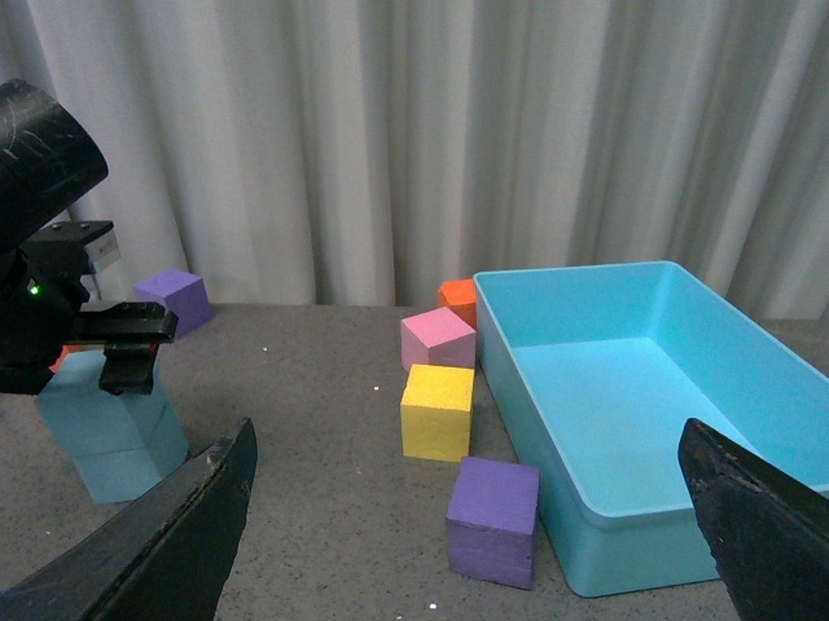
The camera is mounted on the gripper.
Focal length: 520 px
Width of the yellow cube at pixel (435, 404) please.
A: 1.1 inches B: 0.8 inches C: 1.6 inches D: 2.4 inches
D
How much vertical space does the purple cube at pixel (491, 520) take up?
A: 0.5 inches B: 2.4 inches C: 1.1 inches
B
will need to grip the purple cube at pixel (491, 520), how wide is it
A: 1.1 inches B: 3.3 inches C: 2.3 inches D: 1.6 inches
C
